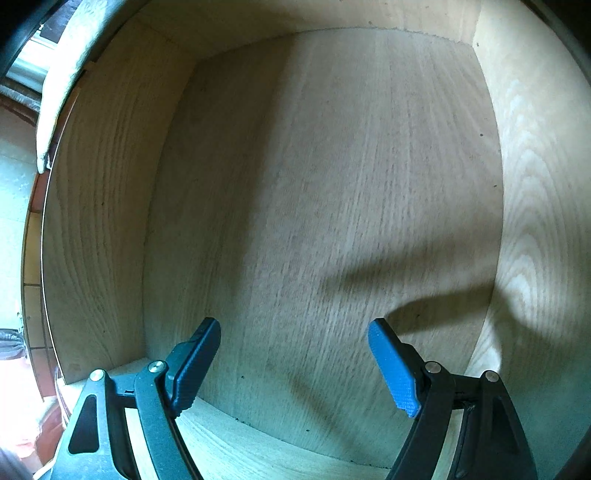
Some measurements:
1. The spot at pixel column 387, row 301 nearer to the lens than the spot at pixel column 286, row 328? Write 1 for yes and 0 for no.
1
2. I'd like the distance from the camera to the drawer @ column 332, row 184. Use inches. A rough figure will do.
About 5 in.
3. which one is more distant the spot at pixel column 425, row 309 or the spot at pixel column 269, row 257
The spot at pixel column 269, row 257.
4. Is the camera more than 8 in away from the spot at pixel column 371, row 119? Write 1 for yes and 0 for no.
0
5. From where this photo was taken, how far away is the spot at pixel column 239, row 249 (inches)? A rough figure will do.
About 6 in.
